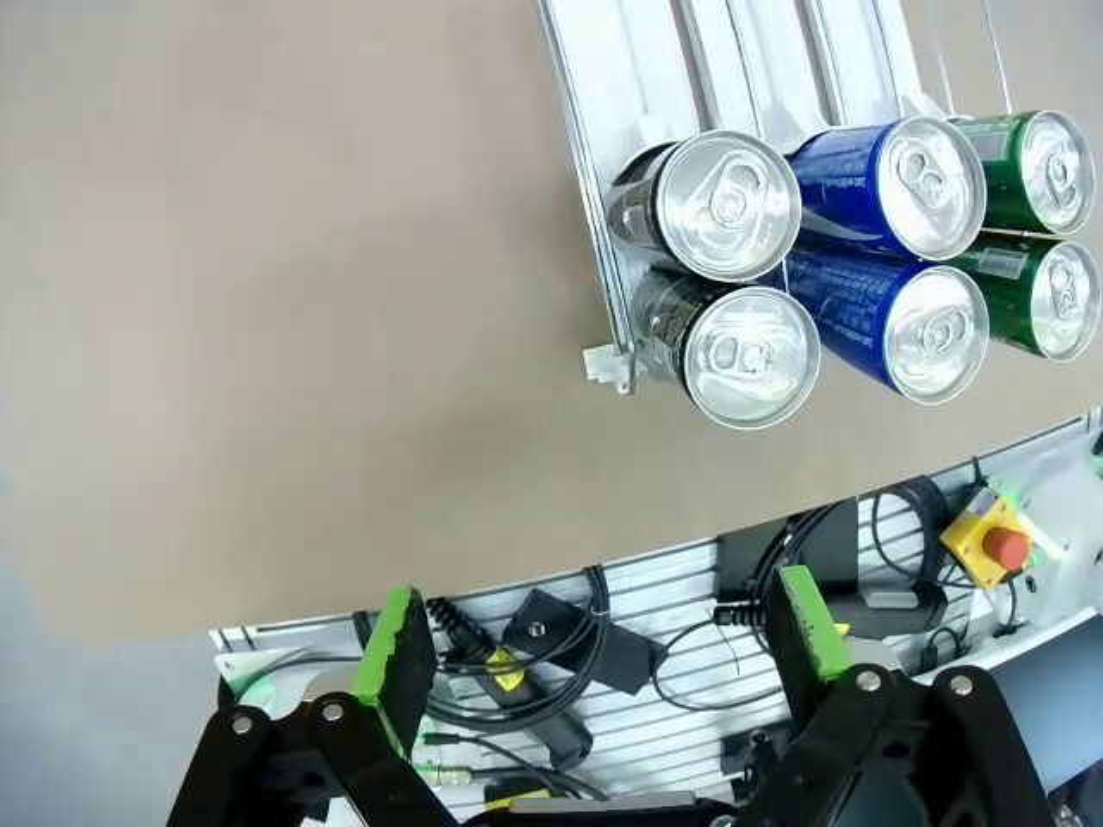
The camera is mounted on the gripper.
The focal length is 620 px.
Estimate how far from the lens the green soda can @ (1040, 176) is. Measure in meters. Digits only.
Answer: 0.175
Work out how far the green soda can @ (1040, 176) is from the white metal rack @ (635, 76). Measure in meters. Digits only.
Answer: 0.199
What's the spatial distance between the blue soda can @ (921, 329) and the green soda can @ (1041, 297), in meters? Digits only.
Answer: 0.066
